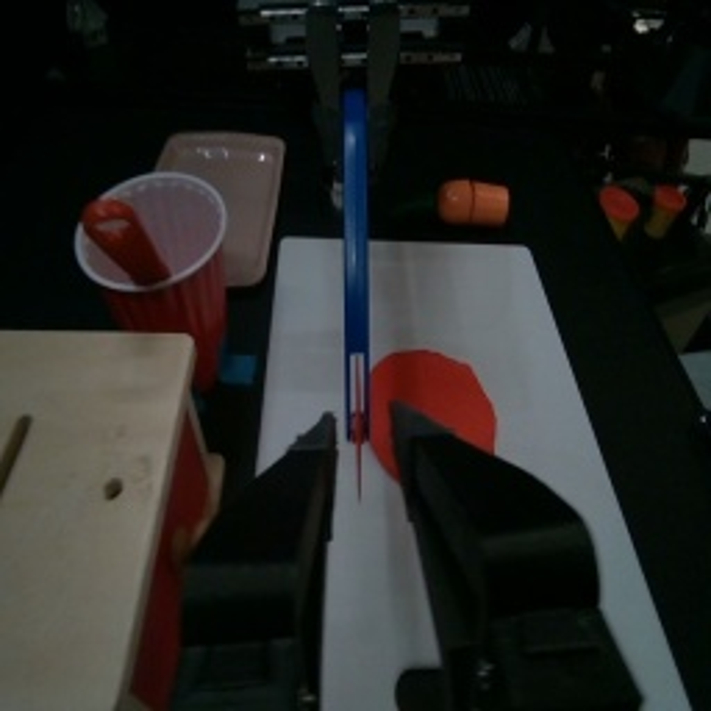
Taking depth into account, what's the distance between point (218, 145) and point (231, 573)?
A. 51.8 centimetres B. 29.4 centimetres
-> A
How far does the camera sit from point (231, 573)?
A. 4.0 centimetres B. 7.1 centimetres
-> B
Estimate how far from the lens point (592, 126) is.
A. 57.8 centimetres B. 245.0 centimetres C. 119.0 centimetres D. 504.4 centimetres
-> A
Say how much deeper point (218, 145) sits than point (576, 612).
A. 140.3 centimetres B. 44.7 centimetres C. 79.2 centimetres
-> B
distance from camera to point (220, 143)?
A. 102.2 centimetres B. 201.7 centimetres C. 51.8 centimetres D. 397.9 centimetres
-> C
